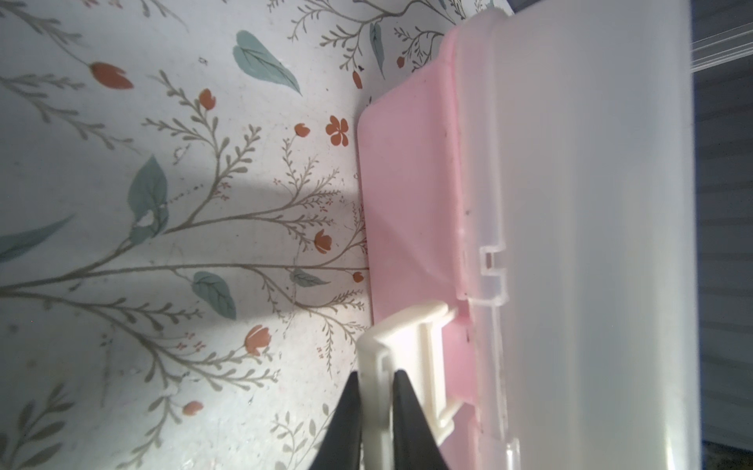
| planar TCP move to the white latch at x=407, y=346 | right 1.1 cm and up 1.4 cm |
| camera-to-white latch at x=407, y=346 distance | 9.2 cm |
